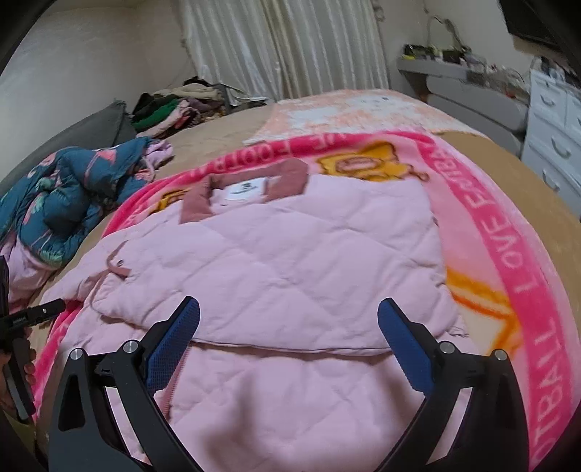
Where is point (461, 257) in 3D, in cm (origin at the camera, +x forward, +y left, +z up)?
(20.0, -19.9, -2.2)

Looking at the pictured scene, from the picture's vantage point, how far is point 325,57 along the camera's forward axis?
180.7 cm

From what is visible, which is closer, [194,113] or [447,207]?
[447,207]

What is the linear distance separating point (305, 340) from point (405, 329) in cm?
8.9

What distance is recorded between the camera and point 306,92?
6.911ft

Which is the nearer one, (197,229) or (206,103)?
(197,229)

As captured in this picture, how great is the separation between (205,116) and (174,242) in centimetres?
209.6

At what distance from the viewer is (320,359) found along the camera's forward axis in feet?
0.50

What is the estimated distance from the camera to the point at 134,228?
1.287 feet

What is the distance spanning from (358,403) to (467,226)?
253mm

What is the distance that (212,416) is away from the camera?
0.13 metres

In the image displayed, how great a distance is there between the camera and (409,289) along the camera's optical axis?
0.15 meters

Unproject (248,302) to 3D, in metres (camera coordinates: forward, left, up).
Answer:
(0.178, 0.033, -0.054)

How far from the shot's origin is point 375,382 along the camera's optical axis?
128 millimetres

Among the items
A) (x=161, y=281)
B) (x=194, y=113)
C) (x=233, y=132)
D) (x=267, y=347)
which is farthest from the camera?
(x=194, y=113)

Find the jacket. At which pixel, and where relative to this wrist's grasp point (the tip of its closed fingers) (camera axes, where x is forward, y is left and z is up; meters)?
(275, 261), offset (0.070, 0.013, 0.015)

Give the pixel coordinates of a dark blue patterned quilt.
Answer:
(65, 203)

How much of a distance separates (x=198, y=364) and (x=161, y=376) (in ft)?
0.41

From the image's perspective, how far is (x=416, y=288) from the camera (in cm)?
15.0
